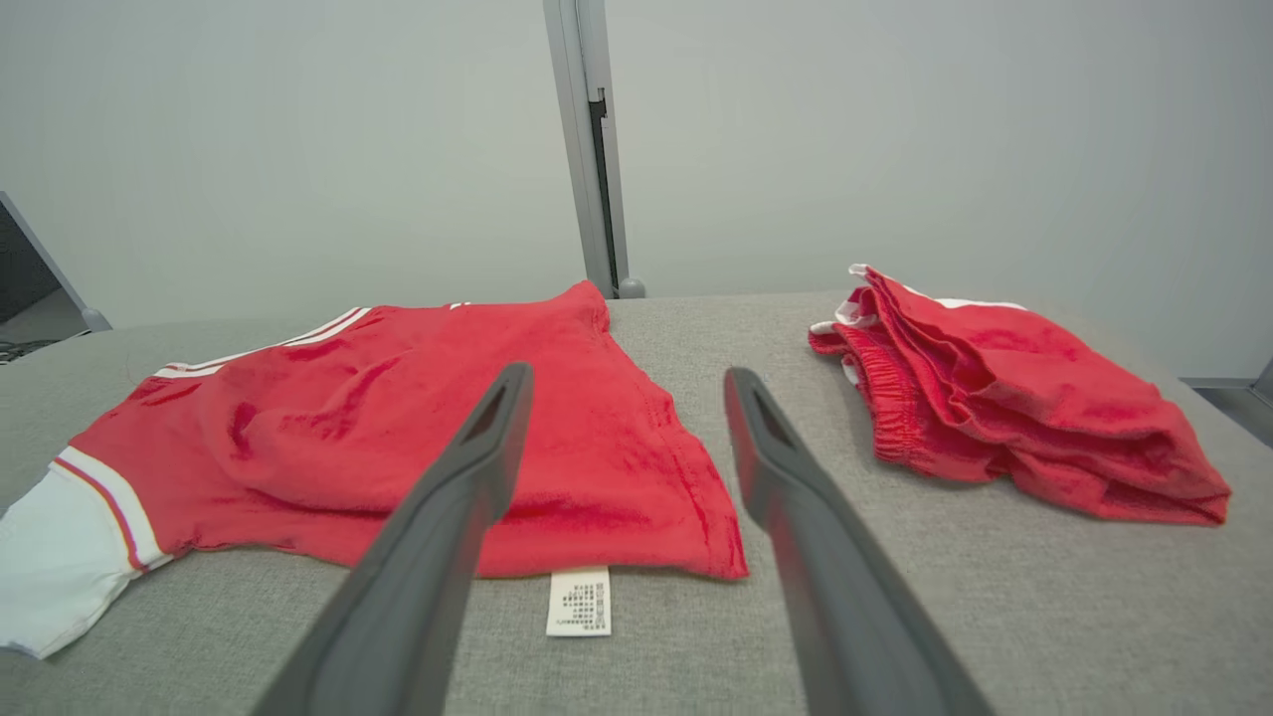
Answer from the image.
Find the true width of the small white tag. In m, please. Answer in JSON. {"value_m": 0.025}
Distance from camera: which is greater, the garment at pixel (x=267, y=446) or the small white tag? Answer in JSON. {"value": "garment"}
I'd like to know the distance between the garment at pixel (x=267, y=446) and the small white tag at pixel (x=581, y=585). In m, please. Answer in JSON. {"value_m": 0.173}
